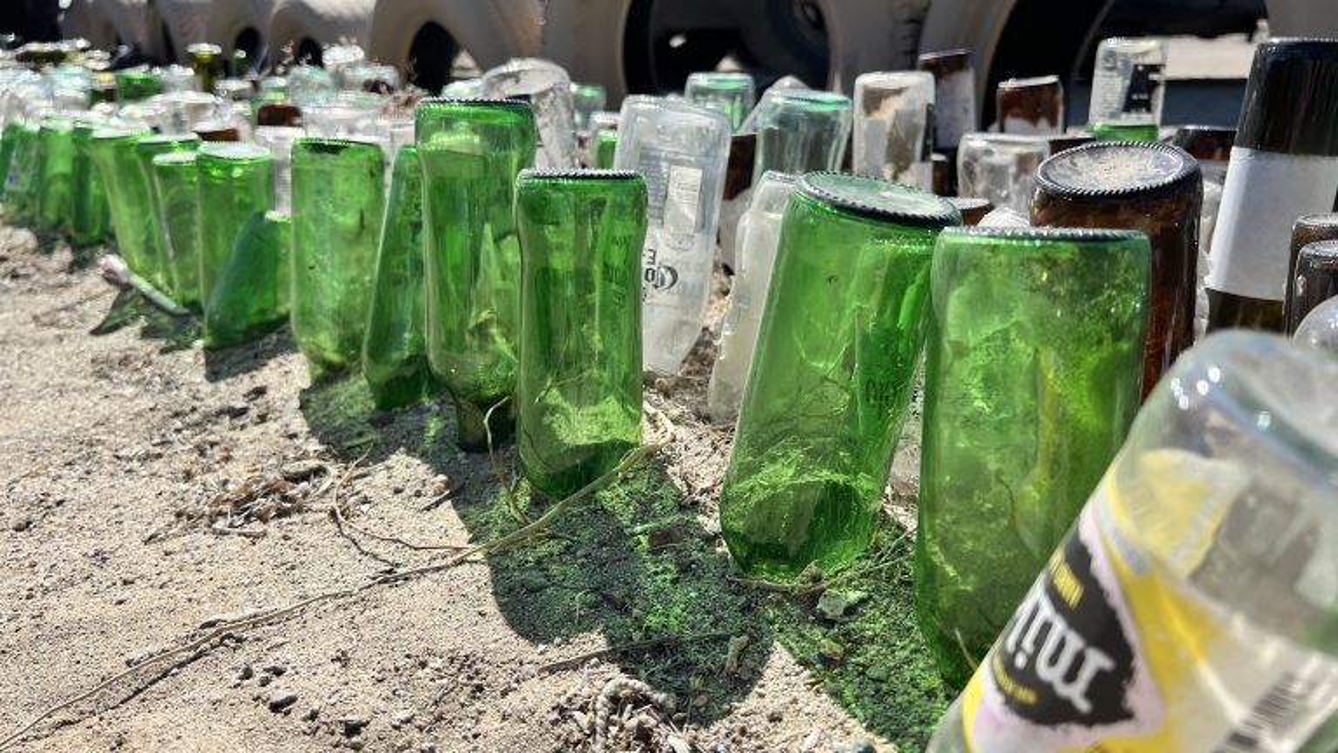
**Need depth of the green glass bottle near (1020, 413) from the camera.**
Looks like 21.2 inches.

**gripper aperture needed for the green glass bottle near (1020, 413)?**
My estimate is 2.6 inches.

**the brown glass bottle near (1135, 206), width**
It measures about 2.4 inches.

